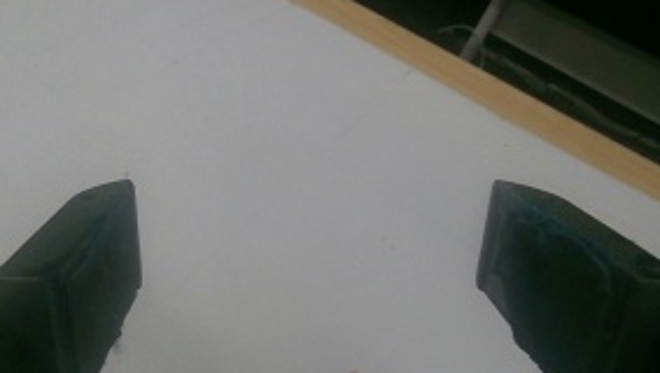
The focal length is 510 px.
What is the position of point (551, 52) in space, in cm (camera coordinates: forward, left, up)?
(152.8, -62.1, 38.0)

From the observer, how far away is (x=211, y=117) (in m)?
0.31

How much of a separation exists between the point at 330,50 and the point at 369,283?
213 mm

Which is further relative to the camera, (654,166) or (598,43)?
(598,43)

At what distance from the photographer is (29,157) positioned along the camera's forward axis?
0.794 feet

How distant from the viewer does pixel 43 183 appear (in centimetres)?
23.5

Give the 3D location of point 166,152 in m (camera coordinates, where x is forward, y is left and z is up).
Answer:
(0.274, 0.091, 0.019)

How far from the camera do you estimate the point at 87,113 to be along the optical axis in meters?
0.28

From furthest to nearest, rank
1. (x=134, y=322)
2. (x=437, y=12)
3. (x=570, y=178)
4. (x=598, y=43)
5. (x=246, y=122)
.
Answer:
(x=437, y=12), (x=598, y=43), (x=570, y=178), (x=246, y=122), (x=134, y=322)

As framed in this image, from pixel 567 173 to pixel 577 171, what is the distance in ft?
0.03

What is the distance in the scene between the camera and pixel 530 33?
1.53 m

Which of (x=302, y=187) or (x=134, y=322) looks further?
(x=302, y=187)

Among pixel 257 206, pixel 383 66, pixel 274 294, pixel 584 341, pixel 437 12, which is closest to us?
pixel 584 341

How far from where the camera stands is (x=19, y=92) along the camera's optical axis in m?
0.27

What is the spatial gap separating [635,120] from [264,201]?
1.52 meters

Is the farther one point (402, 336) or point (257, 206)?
point (257, 206)

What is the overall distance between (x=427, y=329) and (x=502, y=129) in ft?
0.66

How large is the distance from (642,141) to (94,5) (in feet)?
5.14

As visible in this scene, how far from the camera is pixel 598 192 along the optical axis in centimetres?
37.5

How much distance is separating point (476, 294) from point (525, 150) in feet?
0.49

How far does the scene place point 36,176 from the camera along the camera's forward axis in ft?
0.78

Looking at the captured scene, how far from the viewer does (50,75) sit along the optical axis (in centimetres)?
28.8

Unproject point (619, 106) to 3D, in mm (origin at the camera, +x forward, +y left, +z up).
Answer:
(1509, -793, 222)
